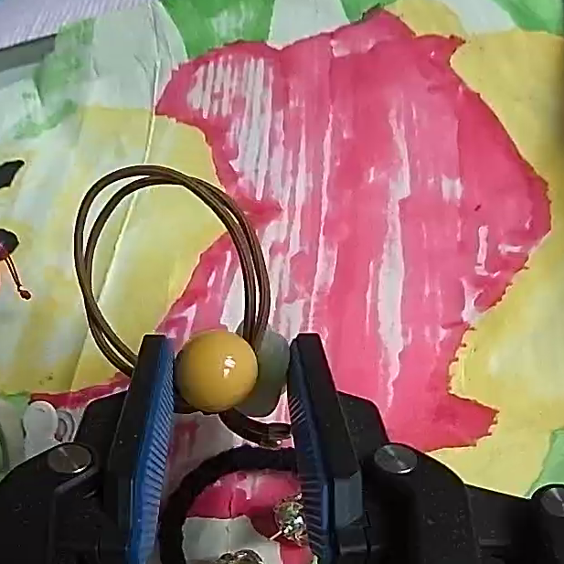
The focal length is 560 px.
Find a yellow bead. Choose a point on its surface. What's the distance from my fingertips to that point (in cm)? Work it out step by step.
Where the fingertips would meet: at (226, 365), depth ≈ 12.9 cm
Yellow bead: at (216, 370), depth ≈ 11.1 cm
Ahead = object depth − fingertip depth = 11.1 − 12.9 = -1.8 cm
Right of the fingertips ≈ -0.2 cm
Down from the fingertips ≈ -0.4 cm
Distance = √(ahead² + right² + down²) = √((-1.8)² + (-0.2)² + (-0.4)²) = 1.9 cm
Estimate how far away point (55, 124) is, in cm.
26.7
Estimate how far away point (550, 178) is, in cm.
16.1
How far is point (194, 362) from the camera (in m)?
0.11
